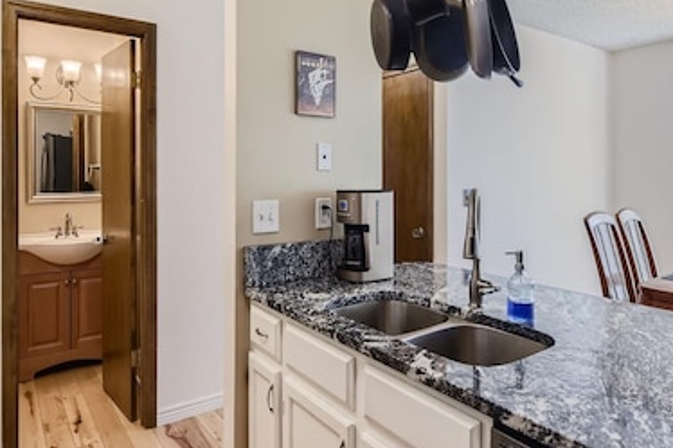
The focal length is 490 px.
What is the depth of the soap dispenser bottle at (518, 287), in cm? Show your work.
Opposite edges: (520, 249), (520, 322)
True size: about 22.0 cm
Apparent size = 322 - 249 = 73 px
Distance from the camera = focal length * true size / apparent size = 490 * 22.0 / 73 = 147.7 cm
